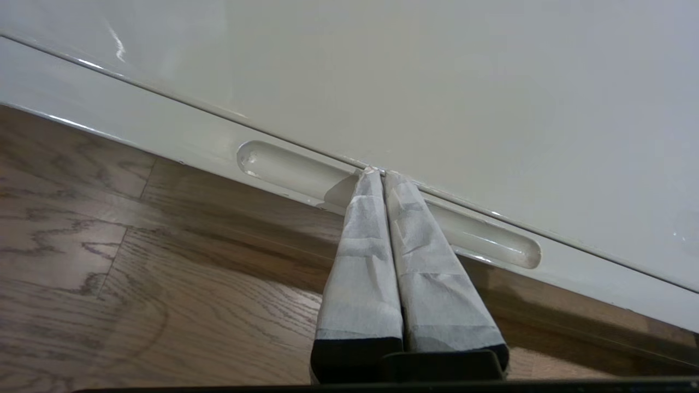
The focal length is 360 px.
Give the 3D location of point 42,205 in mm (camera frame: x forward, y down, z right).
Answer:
(599, 7, -531)

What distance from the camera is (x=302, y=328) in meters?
0.69

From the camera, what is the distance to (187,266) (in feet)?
2.13

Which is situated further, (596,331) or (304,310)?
(596,331)

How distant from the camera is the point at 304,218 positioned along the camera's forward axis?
0.73m

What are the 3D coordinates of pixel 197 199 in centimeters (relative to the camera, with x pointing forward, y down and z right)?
(67.6, -0.4, -29.6)

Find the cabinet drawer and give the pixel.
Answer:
[164, 131]

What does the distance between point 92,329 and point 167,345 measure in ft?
0.40

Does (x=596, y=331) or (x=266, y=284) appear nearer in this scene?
(x=266, y=284)

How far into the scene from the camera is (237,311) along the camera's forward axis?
0.66 meters

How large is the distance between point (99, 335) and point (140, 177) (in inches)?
11.10

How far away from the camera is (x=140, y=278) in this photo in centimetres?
62.6

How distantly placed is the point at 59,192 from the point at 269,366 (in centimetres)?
48.6

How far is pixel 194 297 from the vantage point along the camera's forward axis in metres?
0.65

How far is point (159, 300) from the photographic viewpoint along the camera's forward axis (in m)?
0.63

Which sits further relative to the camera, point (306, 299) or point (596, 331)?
point (596, 331)

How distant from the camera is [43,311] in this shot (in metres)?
0.58

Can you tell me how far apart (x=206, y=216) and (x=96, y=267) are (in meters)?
0.20
